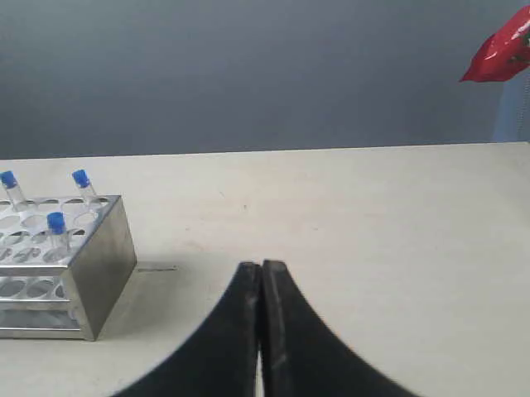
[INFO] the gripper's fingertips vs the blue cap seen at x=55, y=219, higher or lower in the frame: lower
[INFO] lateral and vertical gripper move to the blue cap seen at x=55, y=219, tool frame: 168 millimeters left and 75 millimeters down
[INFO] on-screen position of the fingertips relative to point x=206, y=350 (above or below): above
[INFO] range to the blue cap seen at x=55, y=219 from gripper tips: 276 millimeters
